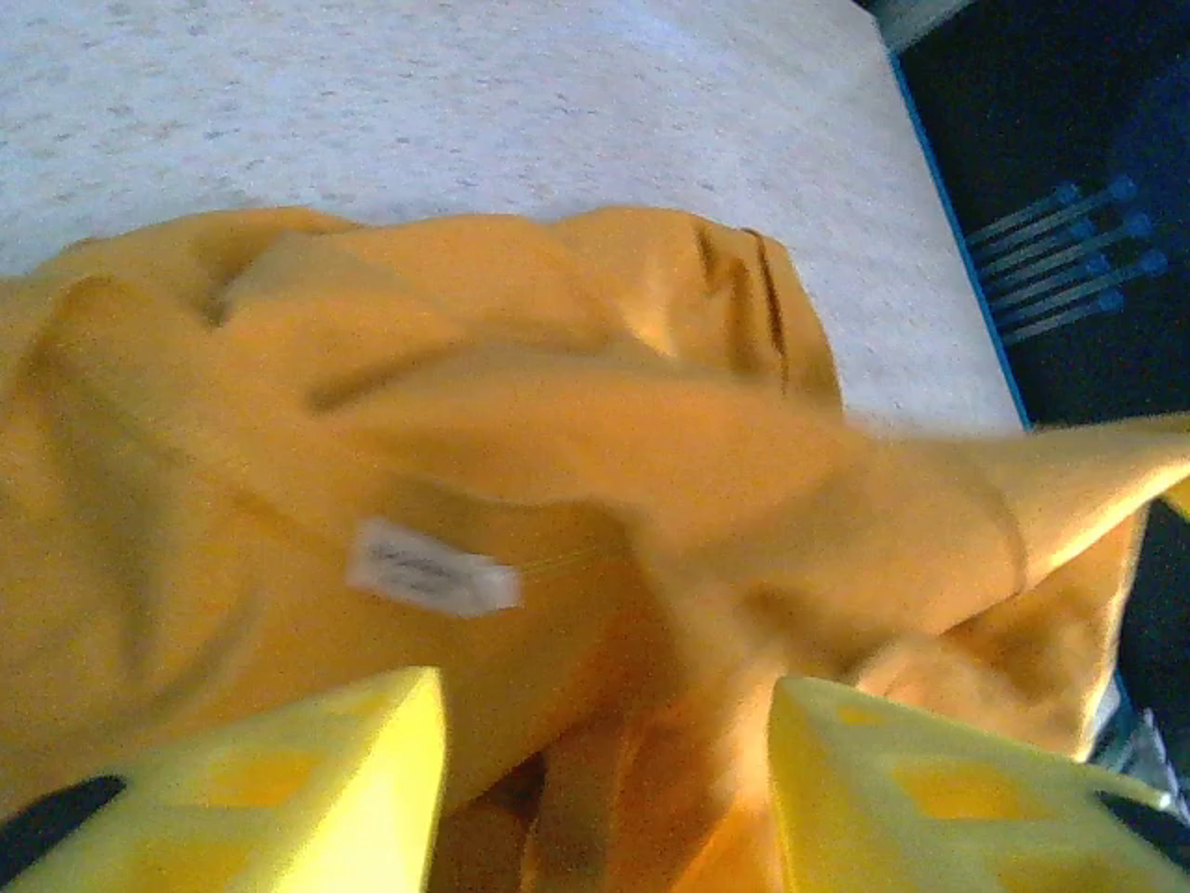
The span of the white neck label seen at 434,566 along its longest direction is 4.8 centimeters.
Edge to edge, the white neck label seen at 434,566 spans 1.9 centimeters.
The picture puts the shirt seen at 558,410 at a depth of 21.4 centimeters.
